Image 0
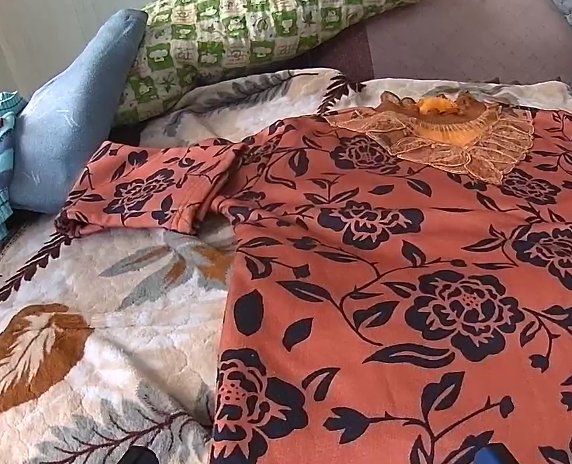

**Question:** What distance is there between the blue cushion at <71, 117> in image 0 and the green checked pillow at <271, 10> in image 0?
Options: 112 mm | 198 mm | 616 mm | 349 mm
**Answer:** 349 mm

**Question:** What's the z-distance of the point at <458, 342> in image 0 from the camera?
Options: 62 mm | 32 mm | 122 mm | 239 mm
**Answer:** 239 mm

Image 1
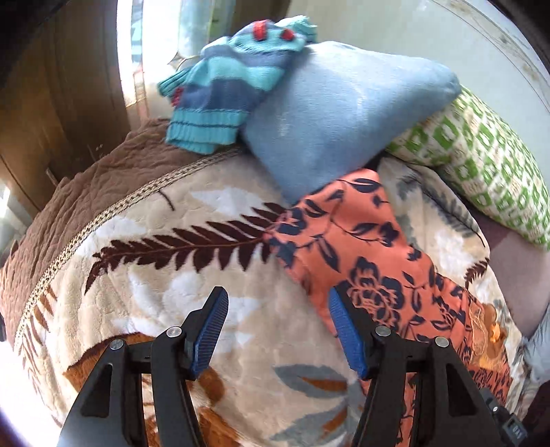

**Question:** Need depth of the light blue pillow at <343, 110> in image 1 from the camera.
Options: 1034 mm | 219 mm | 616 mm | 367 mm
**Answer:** 219 mm

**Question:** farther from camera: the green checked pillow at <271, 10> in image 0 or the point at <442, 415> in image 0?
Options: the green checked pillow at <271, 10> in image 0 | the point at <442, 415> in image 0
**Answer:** the green checked pillow at <271, 10> in image 0

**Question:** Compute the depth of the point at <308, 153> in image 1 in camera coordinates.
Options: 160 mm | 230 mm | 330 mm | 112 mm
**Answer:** 230 mm

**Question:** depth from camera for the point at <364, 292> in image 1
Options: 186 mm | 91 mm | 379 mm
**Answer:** 186 mm

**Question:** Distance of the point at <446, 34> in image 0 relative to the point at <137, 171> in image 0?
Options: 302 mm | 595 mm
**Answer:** 595 mm

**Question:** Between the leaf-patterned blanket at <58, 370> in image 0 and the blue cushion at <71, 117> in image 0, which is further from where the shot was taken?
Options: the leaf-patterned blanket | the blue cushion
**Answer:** the blue cushion

